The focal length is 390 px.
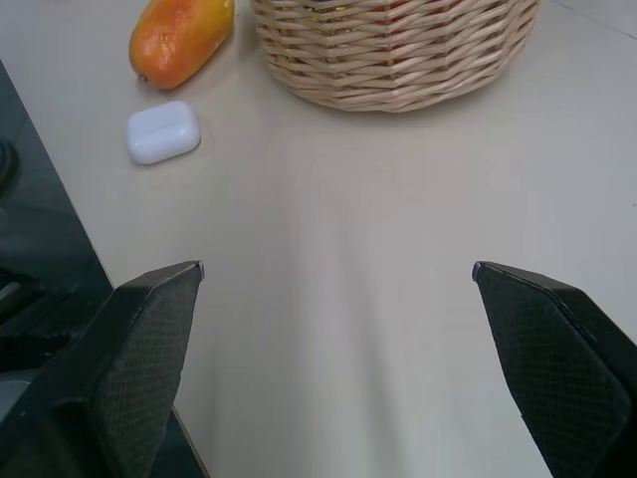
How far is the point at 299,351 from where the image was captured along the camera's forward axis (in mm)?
208

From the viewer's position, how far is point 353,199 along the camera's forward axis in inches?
9.82

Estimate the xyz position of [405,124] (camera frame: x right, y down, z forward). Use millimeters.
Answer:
(64, -79, 271)

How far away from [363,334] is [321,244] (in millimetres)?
60

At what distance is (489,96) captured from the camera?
0.27m

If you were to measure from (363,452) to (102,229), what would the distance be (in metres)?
0.21

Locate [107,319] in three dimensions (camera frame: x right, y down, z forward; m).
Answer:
(-0.034, 0.013, 0.065)

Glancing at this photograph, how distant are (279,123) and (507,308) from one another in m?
0.24

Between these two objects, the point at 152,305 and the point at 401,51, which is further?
the point at 401,51

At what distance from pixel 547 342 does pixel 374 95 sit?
206mm

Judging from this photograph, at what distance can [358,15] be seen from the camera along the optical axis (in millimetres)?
205

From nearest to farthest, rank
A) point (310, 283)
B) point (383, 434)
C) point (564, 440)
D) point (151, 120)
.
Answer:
point (564, 440)
point (383, 434)
point (310, 283)
point (151, 120)

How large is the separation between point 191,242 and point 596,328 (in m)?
0.22

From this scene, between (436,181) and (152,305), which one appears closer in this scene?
(152,305)

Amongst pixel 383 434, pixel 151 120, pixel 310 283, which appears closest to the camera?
pixel 383 434

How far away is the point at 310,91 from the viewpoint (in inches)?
10.38

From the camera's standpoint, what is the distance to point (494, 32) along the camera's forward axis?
0.23 meters

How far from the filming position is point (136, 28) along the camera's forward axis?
0.972 ft

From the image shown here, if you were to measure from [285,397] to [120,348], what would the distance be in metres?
0.15

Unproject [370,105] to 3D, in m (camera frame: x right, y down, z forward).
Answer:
(0.037, -0.087, 0.253)

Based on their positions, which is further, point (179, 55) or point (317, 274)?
point (179, 55)

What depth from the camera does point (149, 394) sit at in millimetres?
68

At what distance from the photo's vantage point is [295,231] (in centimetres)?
24.4
